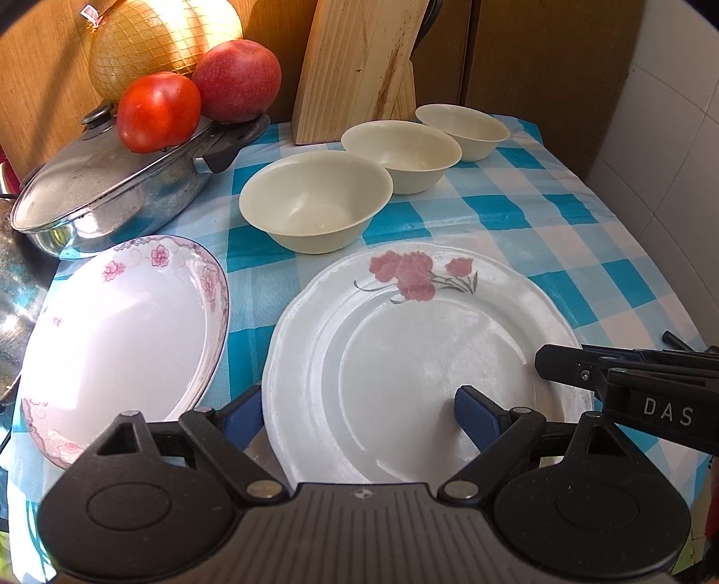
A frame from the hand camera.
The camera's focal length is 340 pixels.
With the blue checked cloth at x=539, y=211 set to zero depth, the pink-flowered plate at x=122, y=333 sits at -10.4 cm.
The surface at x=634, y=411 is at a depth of 8.6 cm.
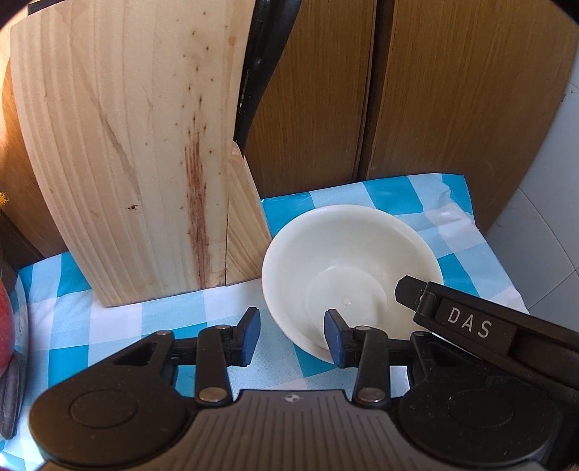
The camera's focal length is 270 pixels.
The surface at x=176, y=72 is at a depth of 8.2 cm.
